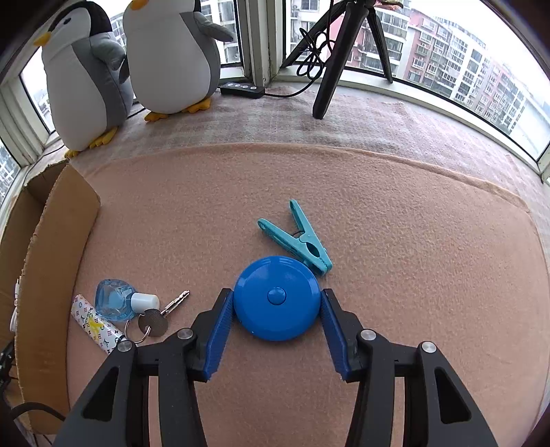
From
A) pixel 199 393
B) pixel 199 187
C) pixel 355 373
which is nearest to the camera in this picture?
pixel 355 373

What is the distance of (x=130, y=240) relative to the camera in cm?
14.8

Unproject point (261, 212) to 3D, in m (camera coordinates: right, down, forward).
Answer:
(-0.011, -0.019, 0.156)

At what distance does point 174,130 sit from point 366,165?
0.226 metres

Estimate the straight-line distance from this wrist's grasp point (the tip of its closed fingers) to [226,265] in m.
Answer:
0.040

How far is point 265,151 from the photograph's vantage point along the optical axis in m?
0.186

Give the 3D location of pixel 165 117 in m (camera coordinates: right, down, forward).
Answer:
(-0.158, -0.172, 0.236)

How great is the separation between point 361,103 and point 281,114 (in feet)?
0.411

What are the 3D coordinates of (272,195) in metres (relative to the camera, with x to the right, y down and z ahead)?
(-0.003, -0.033, 0.163)

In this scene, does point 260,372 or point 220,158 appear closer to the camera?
point 260,372

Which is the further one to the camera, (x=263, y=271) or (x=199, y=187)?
(x=199, y=187)

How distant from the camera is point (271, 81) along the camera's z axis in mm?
266

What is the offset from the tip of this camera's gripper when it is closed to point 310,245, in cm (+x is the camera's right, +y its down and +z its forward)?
(2.0, -3.2, 0.2)

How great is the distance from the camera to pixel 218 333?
0.275 ft

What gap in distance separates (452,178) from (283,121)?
0.685 ft

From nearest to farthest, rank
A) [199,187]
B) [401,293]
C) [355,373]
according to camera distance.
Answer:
1. [355,373]
2. [401,293]
3. [199,187]

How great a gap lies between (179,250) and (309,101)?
0.238 meters

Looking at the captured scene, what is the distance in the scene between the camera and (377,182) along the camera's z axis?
169 millimetres

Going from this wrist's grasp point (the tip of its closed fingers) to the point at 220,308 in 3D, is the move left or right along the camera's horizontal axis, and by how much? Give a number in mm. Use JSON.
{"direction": "left", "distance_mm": 28}

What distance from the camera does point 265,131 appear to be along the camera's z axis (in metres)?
0.206

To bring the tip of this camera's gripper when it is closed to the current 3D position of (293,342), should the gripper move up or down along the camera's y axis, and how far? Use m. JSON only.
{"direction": "down", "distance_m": 0.025}

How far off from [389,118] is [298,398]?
32.0cm

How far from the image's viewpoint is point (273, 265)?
0.120m

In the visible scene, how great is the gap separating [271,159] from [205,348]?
0.160m

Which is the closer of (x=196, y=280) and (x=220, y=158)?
(x=196, y=280)

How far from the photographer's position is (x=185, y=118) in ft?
0.756

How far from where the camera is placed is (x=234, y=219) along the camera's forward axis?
154 mm
